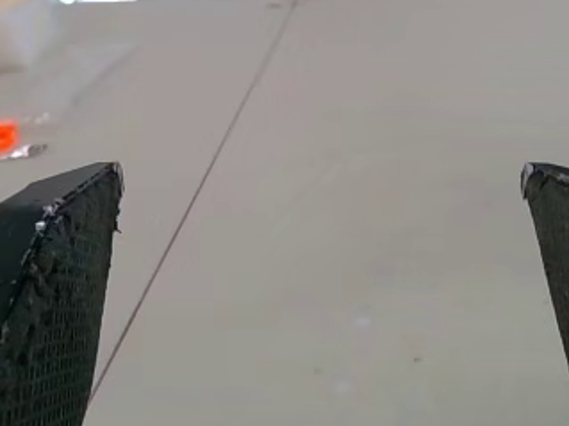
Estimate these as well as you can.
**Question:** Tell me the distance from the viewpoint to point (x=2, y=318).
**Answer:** 6.4 cm

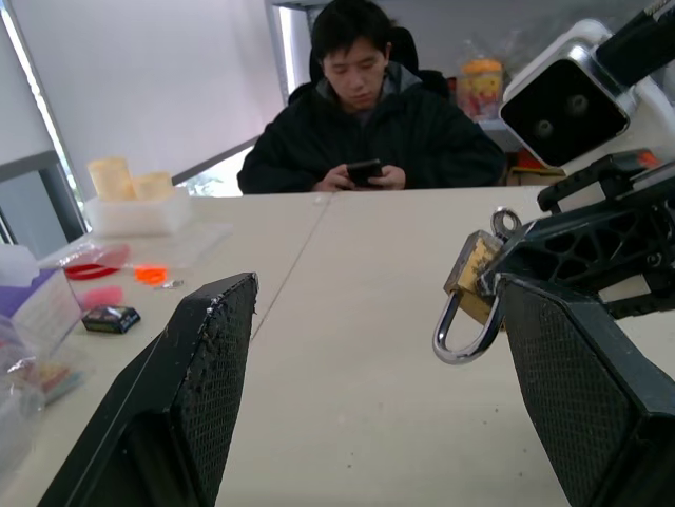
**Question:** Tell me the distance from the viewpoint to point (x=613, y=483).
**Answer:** 6.3 cm

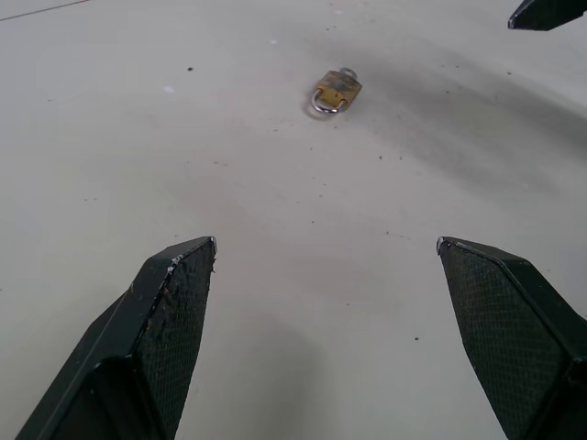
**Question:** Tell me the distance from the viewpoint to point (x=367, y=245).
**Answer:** 15.6 cm

